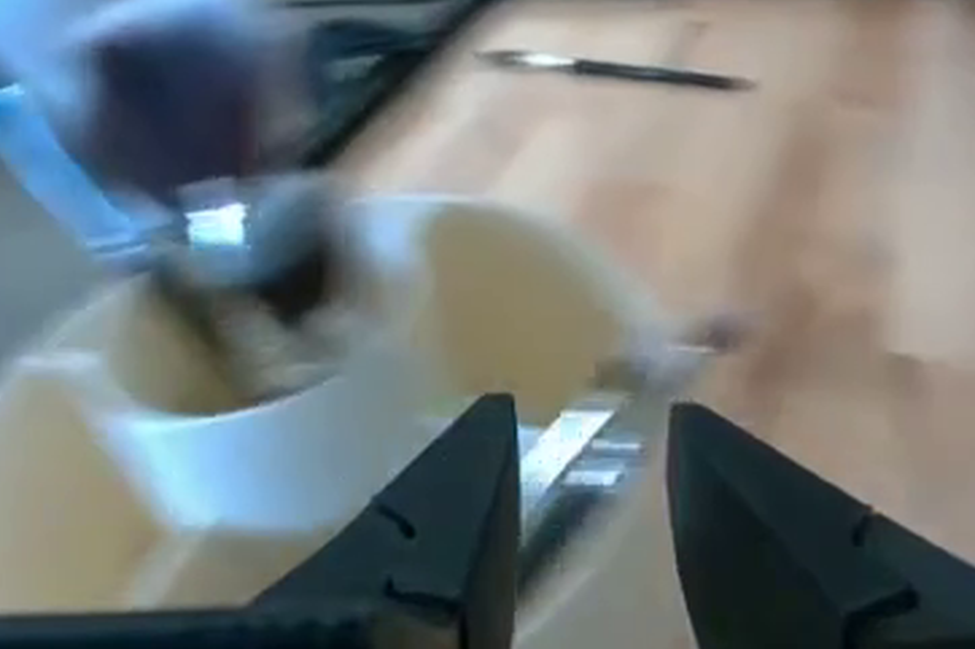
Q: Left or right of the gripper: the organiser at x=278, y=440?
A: For the organiser at x=278, y=440, it's left.
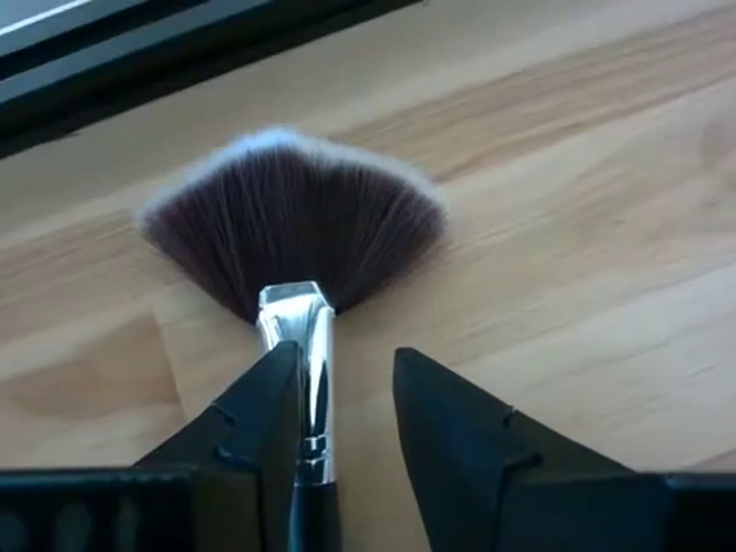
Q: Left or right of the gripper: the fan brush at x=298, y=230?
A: For the fan brush at x=298, y=230, it's left.
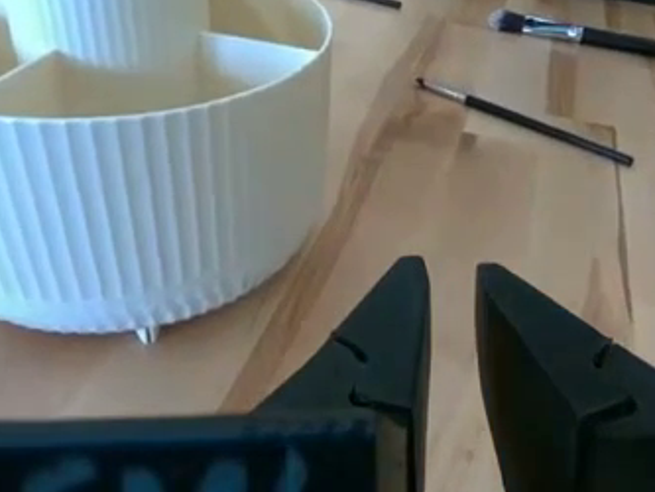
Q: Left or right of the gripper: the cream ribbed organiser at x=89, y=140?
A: For the cream ribbed organiser at x=89, y=140, it's left.
